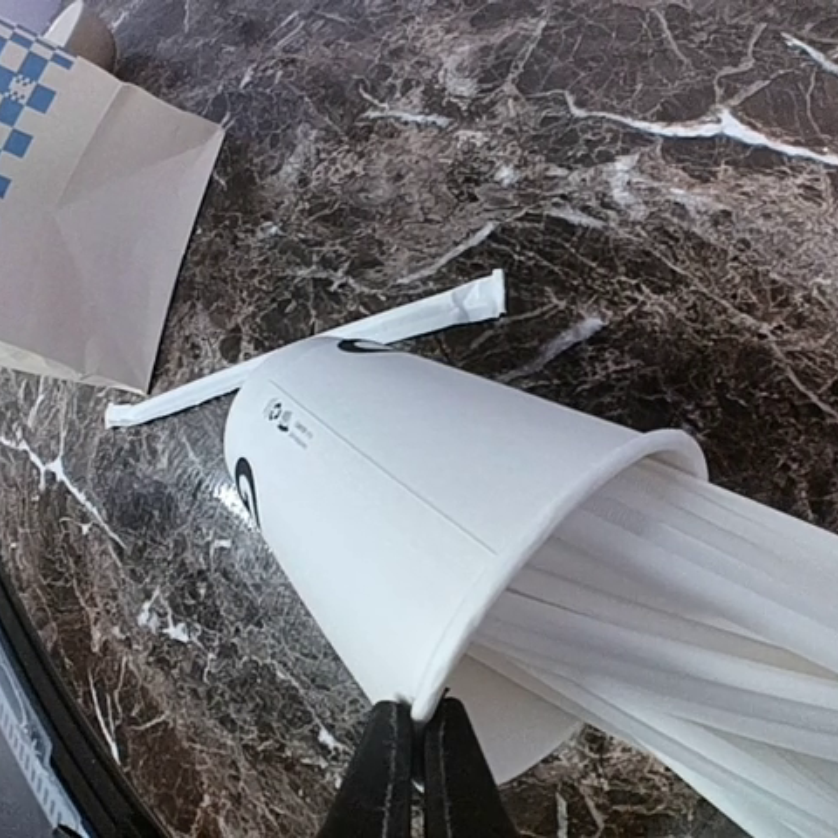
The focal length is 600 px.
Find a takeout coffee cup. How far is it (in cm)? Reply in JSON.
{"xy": [402, 479], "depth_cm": 10.6}
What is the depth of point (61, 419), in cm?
34.4
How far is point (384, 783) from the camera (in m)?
0.068
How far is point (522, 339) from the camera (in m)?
0.188
